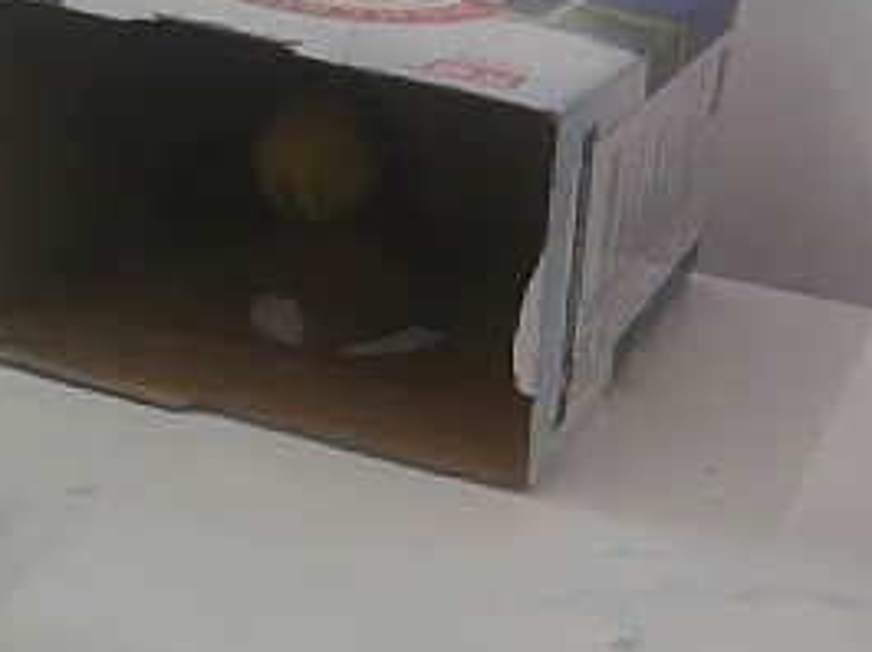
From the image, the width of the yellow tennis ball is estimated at 5 centimetres.
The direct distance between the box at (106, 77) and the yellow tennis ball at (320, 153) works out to 10 centimetres.
